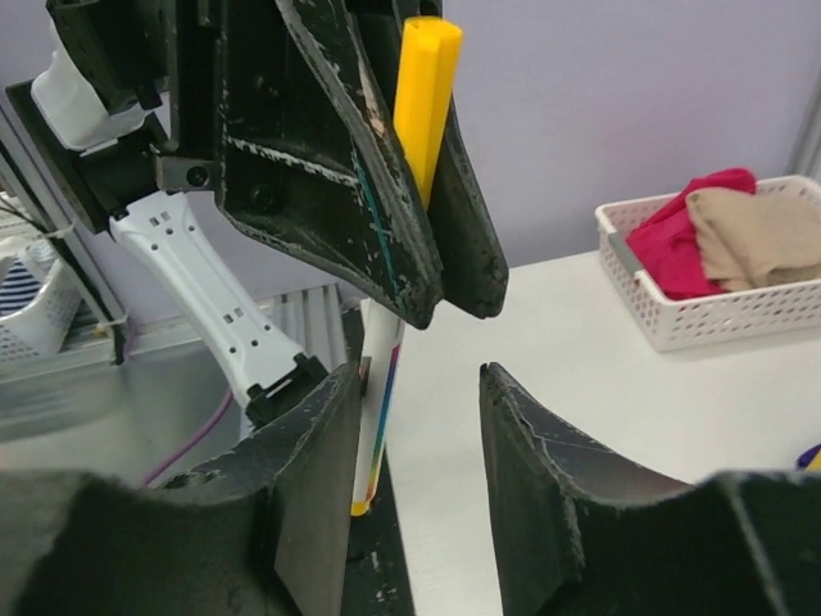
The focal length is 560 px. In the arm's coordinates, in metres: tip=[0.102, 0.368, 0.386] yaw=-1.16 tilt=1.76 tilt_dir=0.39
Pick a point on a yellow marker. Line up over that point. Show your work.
Yellow marker: at (430, 35)
Where the gripper would land: (419, 372)
Offset right in the picture: about 0.012 m
Offset up in the picture: about 0.015 m
Picture right, in the arm's axes = (cos(yaw), sin(yaw)) = (cos(-1.16), sin(-1.16)) = (0.399, -0.917)
Picture up, in the arm's axes = (-sin(yaw), cos(yaw)) = (0.917, 0.399)
Move = offset right * picture right + offset up * picture up = 0.012 * (0.399, -0.917) + 0.015 * (0.917, 0.399) = (0.019, -0.005) m
Target = tip + move = (0.102, 0.368) + (0.019, -0.005) = (0.121, 0.363) m
Length of the move = sqrt(0.019^2 + (-0.005)^2) = 0.01965 m
Lined up to begin with (within 0.02 m)? 0.01965 < 0.02, so yes
